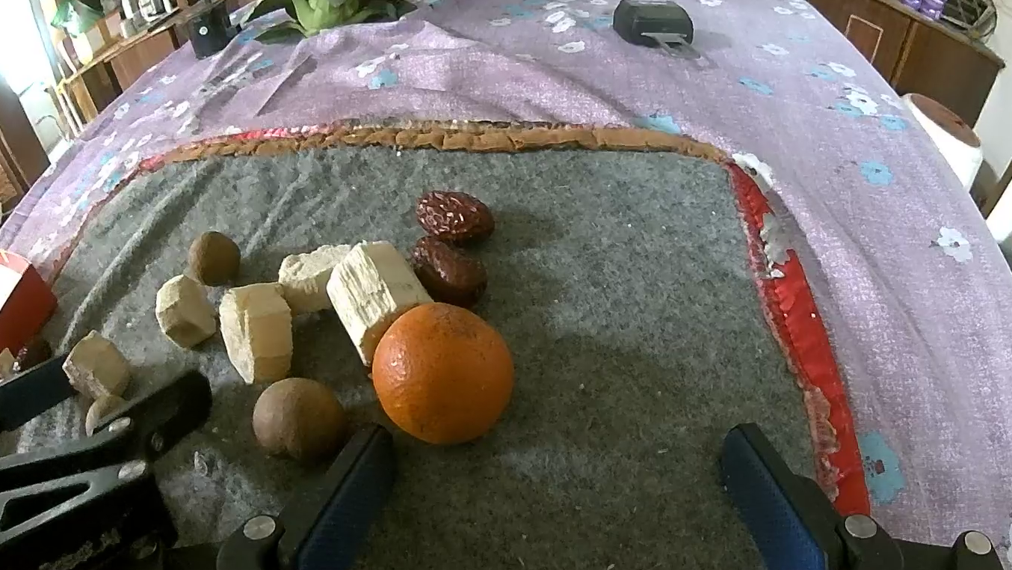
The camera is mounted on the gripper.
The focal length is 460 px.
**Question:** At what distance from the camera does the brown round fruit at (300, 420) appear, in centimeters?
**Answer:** It's 10.1 centimeters away.

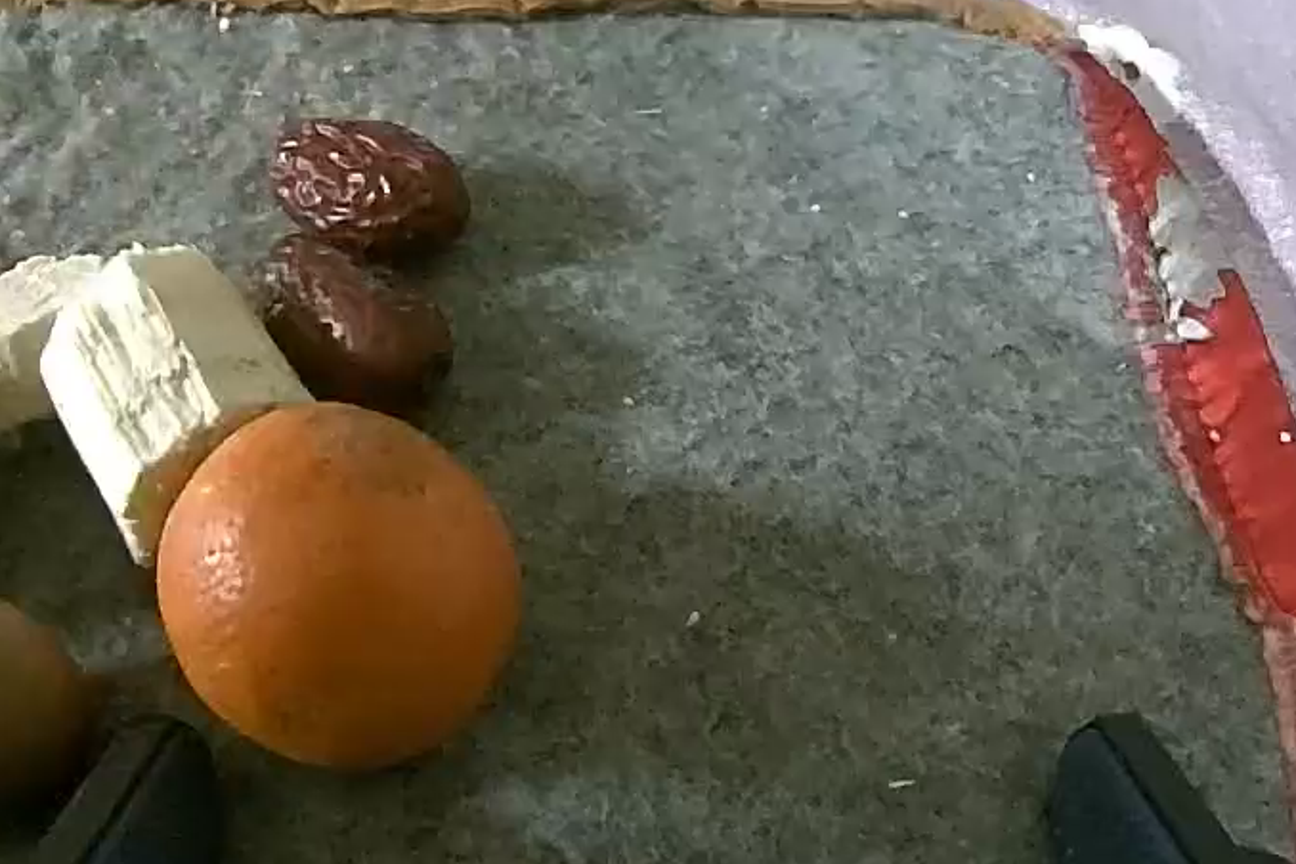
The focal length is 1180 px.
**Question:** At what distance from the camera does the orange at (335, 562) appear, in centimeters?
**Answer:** It's 10.0 centimeters away.

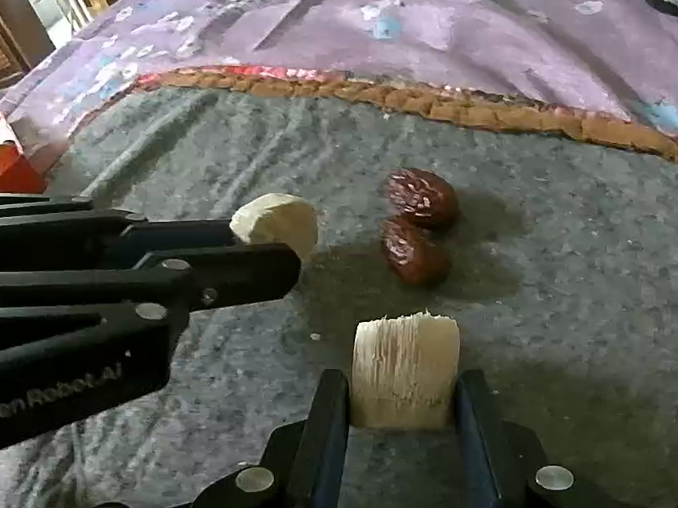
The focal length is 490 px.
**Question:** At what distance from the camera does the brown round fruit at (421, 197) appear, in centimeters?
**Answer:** It's 16.9 centimeters away.

